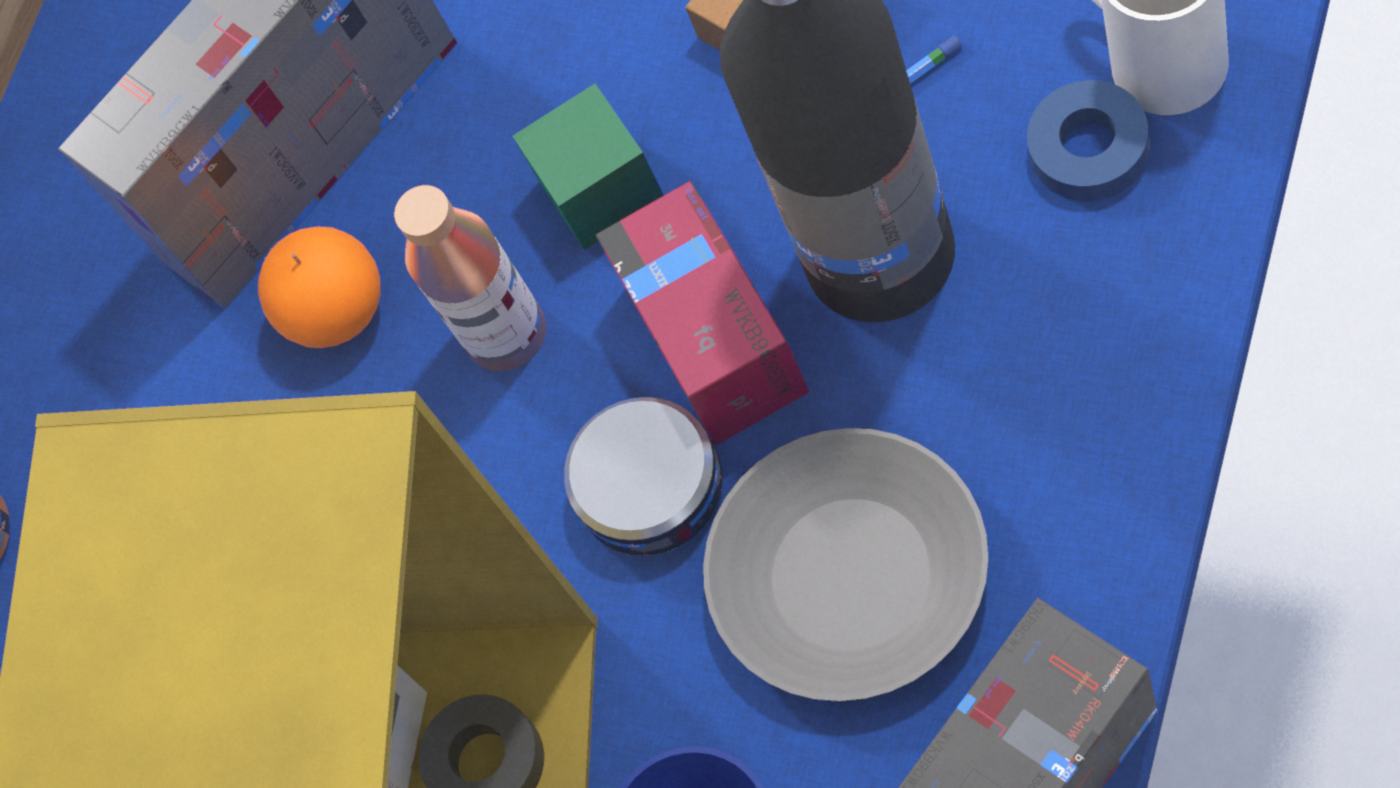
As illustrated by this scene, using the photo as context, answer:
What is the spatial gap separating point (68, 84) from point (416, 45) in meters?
0.250

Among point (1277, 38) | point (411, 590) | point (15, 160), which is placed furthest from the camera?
point (15, 160)

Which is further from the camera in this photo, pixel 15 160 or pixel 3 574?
pixel 15 160

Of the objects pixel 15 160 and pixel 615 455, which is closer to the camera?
pixel 615 455

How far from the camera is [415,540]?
4.281 feet

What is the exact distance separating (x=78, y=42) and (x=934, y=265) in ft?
1.982

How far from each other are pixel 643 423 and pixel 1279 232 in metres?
1.150

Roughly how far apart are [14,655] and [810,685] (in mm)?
430

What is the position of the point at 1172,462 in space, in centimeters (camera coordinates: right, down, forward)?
(25.6, 3.7, 139.3)

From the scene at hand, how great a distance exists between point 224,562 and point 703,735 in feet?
1.153

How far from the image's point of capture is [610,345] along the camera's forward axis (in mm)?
1497

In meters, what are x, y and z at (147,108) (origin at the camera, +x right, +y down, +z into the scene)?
(-0.312, -0.161, 1.451)

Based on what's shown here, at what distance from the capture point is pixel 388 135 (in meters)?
1.589

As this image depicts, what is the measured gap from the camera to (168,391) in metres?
1.550

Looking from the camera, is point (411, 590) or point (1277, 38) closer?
point (411, 590)

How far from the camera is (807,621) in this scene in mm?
1398

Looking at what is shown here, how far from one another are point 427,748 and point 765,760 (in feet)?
0.603

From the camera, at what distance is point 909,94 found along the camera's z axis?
1311mm

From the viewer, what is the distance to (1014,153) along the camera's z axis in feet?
4.883

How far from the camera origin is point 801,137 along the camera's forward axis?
127.0 cm

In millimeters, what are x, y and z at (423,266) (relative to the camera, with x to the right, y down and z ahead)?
(-150, -69, 1399)

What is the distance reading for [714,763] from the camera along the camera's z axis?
1.284 m

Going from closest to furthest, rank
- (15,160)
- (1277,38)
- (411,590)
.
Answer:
(411,590) < (1277,38) < (15,160)
